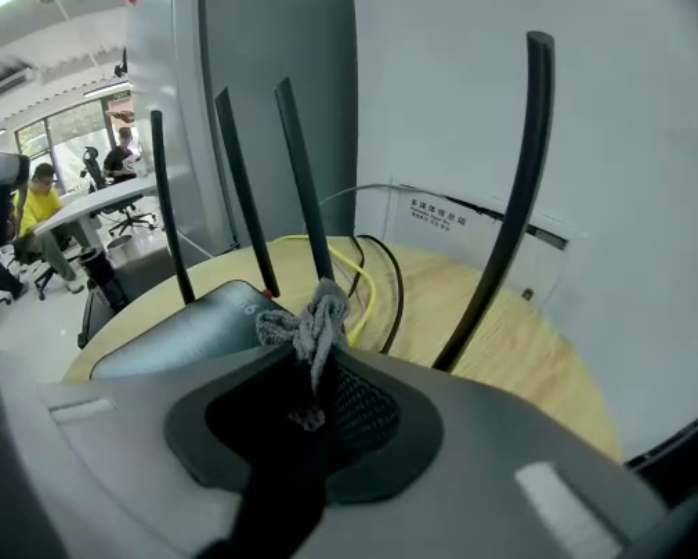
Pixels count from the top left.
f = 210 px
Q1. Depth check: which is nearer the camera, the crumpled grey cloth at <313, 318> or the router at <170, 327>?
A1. the crumpled grey cloth

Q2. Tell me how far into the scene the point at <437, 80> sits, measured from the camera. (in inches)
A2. 8.6 in

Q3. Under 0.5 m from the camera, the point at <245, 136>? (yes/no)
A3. yes

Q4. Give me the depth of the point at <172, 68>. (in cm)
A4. 13.5 cm

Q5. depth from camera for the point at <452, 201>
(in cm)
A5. 31.4 cm

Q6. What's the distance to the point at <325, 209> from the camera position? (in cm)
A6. 60.8 cm

